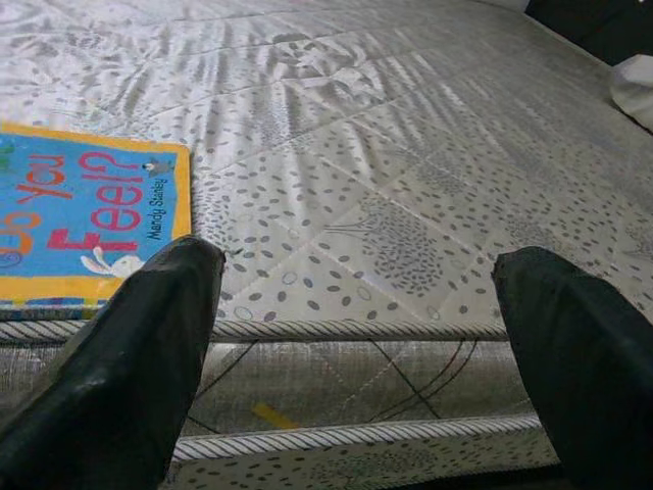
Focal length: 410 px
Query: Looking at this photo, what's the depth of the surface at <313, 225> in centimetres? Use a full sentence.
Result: The estimated depth of the surface at <313, 225> from the camera is 31.5 cm.
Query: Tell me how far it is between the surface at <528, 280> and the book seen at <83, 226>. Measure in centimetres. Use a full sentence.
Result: The estimated distance from the book seen at <83, 226> to the surface at <528, 280> is 25.4 cm.
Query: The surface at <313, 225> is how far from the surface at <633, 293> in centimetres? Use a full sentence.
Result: Measured in 3D, the distance from the surface at <633, 293> to the surface at <313, 225> is 28.7 cm.
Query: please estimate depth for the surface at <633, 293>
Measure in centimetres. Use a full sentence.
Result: The camera sees the surface at <633, 293> at a depth of 36.3 cm.
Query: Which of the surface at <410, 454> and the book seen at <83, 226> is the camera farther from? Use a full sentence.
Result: Ranking the surface at <410, 454> and the book seen at <83, 226> by depth, the farther comes out as the surface at <410, 454>.
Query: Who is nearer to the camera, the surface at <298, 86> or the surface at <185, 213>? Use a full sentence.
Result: Between the surface at <298, 86> and the surface at <185, 213>, the lens is nearest to the surface at <185, 213>.
